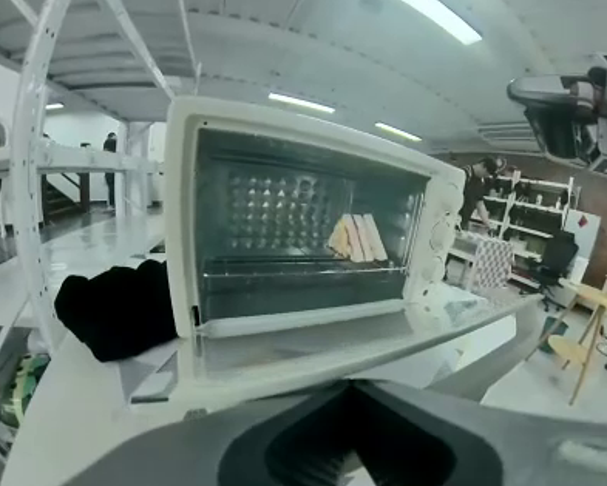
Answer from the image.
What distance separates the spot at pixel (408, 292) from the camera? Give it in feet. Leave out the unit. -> 1.3
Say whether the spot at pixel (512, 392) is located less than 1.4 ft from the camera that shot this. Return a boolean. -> false
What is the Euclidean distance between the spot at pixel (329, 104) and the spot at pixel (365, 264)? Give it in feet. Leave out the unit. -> 17.8
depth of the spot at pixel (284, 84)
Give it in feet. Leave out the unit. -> 13.7
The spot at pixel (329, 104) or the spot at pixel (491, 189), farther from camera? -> spot at pixel (329, 104)
